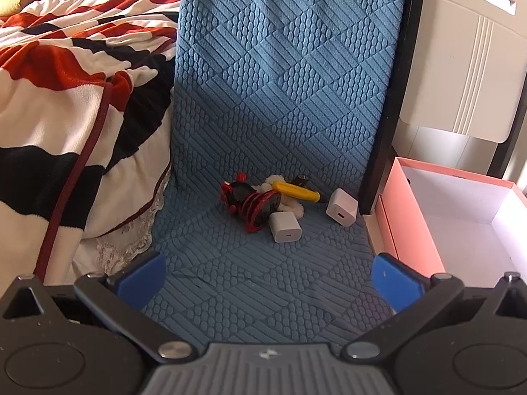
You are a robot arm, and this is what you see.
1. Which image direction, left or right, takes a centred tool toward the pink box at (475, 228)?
right
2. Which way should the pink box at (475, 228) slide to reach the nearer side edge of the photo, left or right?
right
